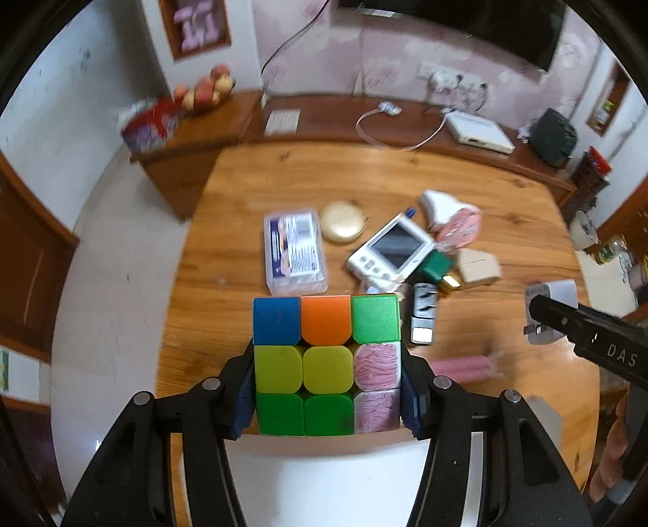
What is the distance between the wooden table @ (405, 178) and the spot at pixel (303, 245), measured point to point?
~19.9 cm
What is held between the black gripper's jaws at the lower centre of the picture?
It is a colourful puzzle cube.
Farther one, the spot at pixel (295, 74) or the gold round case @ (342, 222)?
the spot at pixel (295, 74)
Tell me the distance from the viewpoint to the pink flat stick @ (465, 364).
~20.4 cm
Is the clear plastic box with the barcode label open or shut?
Shut
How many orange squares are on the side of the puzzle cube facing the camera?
Just one
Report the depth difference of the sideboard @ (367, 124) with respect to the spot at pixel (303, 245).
~61.6 cm
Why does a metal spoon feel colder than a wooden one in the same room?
Metal conducts heat away from your hand faster than wood does.
